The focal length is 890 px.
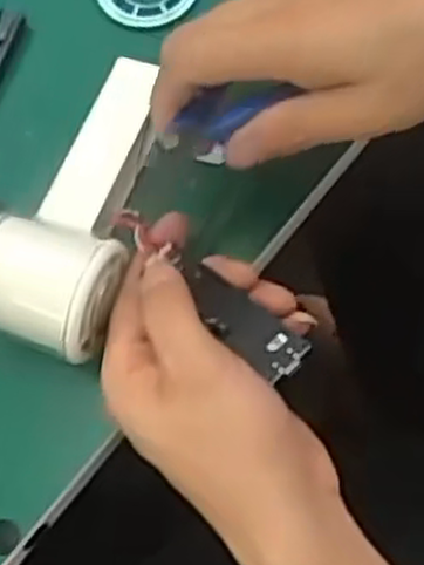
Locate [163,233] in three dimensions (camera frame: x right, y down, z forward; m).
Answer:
(-0.023, -0.023, 0.418)

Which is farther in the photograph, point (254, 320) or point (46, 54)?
point (46, 54)

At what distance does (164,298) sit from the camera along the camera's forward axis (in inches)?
15.21

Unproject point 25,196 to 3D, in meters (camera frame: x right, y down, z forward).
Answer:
(-0.098, -0.045, 0.468)

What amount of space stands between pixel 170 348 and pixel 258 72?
121 mm

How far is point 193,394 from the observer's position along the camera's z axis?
360 millimetres

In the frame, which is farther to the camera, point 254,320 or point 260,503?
point 254,320

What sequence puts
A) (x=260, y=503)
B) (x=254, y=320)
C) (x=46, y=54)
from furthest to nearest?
1. (x=46, y=54)
2. (x=254, y=320)
3. (x=260, y=503)

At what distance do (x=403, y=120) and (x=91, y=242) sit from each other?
0.149 metres

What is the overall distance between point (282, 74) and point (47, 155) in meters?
0.162

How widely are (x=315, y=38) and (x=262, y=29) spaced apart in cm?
2.3

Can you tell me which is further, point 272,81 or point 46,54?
point 46,54

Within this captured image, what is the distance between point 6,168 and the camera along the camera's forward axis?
0.468 m

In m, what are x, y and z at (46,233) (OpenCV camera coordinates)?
(-0.076, -0.023, 0.411)

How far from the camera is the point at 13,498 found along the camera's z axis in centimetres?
43.7

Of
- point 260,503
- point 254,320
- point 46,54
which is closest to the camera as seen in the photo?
point 260,503

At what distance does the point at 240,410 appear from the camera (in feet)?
1.166

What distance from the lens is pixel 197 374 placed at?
36.4 cm

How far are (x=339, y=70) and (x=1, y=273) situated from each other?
17.3 centimetres

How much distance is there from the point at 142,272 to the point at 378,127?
0.127 metres

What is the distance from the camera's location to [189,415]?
357mm

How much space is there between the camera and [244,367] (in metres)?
0.365

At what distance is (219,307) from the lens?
0.390 metres
